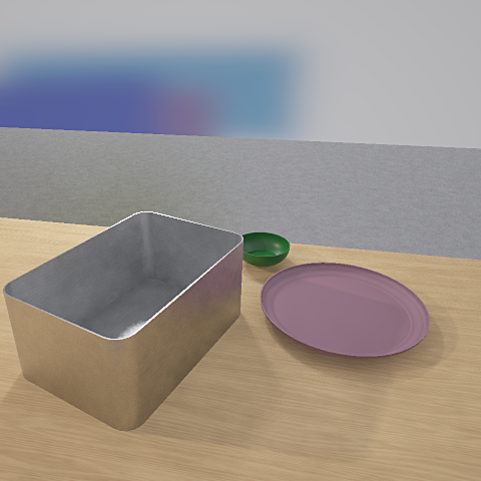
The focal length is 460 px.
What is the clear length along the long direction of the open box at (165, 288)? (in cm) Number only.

28

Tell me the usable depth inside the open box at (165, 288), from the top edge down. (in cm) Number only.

13

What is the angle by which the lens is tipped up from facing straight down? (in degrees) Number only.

63

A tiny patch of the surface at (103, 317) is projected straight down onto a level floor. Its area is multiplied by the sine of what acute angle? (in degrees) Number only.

90

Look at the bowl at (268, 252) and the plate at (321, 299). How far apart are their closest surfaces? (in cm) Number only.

2

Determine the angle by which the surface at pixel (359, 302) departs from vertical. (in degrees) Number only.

90

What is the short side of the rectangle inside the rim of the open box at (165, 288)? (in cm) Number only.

19

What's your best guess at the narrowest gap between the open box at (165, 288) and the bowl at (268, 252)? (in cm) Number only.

10

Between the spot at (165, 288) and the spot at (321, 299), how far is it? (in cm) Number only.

25

